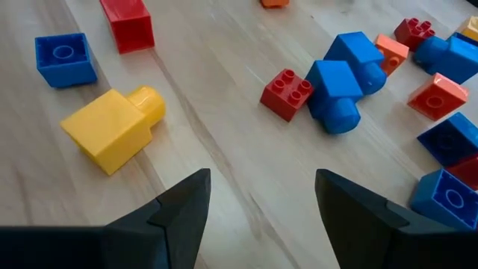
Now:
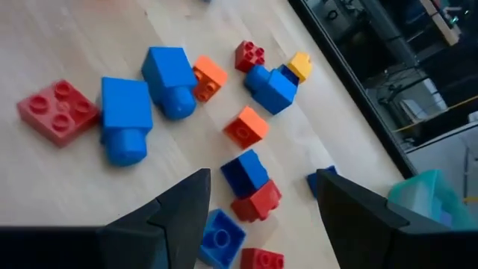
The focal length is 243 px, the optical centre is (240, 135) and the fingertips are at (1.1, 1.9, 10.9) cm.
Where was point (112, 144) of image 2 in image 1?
[330, 113]
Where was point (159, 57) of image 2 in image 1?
[347, 40]
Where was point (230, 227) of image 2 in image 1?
[459, 188]
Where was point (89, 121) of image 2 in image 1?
[308, 96]
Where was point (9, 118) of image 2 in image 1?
[254, 103]
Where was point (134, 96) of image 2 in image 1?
[341, 71]
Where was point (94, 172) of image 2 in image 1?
[315, 140]
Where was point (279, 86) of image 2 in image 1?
[464, 51]
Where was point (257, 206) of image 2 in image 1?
out of view
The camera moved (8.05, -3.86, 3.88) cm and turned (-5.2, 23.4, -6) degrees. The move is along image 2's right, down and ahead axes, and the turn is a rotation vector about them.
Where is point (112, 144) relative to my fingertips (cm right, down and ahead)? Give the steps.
Match in image 1: (330, 113)
Lens distortion: small
Corrected for the turn = (330, 113) rotated by (5.2, -23.4, 6) degrees = (230, 96)
Parallax in x = 230 − 112 = 118 px
Pixels from centre = 230 − 240 = -10 px
Depth = (focal length × move right − pixels from centre × move ahead) ÷ parallax = (243 × 8.05 − (-10) × 3.88) ÷ 118 = (1956.15 − (-38.8)) ÷ 118 = 1994.95 ÷ 118 = 16.9 cm
Right of the camera = (x − centre x) × depth ÷ focal length = (112 − 240) × 16.9 ÷ 243 = -8.9 cm
Down from the camera = (y − centre y) × depth ÷ focal length = (144 − 135) × 16.9 ÷ 243 = 0.6 cm
Offset = (right, down, depth) − fingertips = (-8.9, 0.6, 16.9) − (1.1, 1.9, 10.9) = (-10.0, -1.3, 6.0) cm
Between the fingers? no
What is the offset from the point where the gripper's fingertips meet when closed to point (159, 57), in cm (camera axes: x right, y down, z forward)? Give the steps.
Match in image 1: (347, 40)
Lens distortion: small
Corrected for the turn = (347, 40) rotated by (5.2, -23.4, 6) degrees = (253, 30)
Parallax in x = 253 − 159 = 94 px
Pixels from centre = 253 − 240 = 13 px
Depth = (focal length × move right − pixels from centre × move ahead) ÷ parallax = (243 × 8.05 − 13 × 3.88) ÷ 94 = (1956.15 − 50.44) ÷ 94 = 1905.71 ÷ 94 = 20.3 cm
Right of the camera = (x − centre x) × depth ÷ focal length = (159 − 240) × 20.3 ÷ 243 = -6.8 cm
Down from the camera = (y − centre y) × depth ÷ focal length = (57 − 135) × 20.3 ÷ 243 = -6.5 cm
Offset = (right, down, depth) − fingertips = (-6.8, -6.5, 20.3) − (1.1, 1.9, 10.9) = (-7.9, -8.4, 9.4) cm
Between the fingers? no
